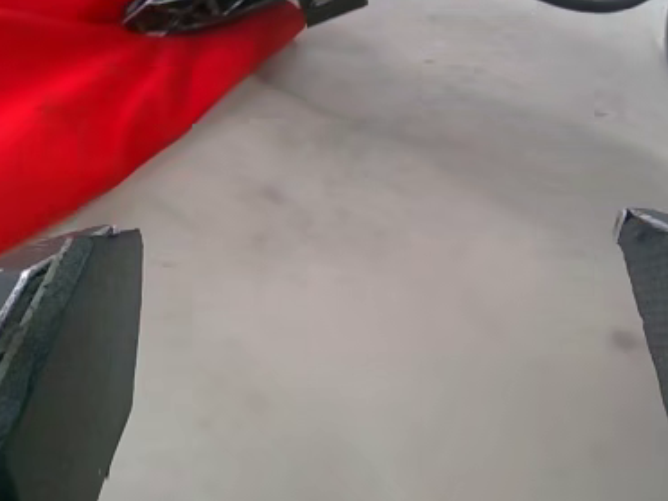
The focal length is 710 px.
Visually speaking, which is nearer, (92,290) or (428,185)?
(92,290)

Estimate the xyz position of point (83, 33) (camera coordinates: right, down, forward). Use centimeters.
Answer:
(-9.6, -8.3, 26.3)

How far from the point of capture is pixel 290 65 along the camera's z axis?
30.4cm

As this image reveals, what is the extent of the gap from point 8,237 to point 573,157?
0.228 metres

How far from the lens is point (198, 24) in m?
0.274

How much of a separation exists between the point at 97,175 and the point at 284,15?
11.8 centimetres

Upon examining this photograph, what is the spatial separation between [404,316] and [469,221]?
0.187 feet

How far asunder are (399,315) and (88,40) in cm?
15.6

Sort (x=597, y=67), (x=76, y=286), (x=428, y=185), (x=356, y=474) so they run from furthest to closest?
(x=597, y=67) > (x=428, y=185) > (x=356, y=474) > (x=76, y=286)

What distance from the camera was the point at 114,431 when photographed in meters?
0.085

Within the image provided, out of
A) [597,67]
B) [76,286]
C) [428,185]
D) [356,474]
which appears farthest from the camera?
[597,67]

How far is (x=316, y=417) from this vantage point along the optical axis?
19.2 cm

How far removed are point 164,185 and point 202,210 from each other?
0.054 feet

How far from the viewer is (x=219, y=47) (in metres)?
0.279

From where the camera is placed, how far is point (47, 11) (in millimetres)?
262

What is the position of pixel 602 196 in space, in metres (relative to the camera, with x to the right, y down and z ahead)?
(0.110, -0.022, 0.294)

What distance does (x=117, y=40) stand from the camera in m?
0.269

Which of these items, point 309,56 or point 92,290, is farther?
point 309,56

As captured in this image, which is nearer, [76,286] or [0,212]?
[76,286]

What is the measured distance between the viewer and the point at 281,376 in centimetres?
19.8

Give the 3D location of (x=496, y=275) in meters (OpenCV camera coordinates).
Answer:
(0.056, 0.008, 0.248)

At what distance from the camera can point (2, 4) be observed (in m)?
0.257

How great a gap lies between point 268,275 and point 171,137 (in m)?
0.069
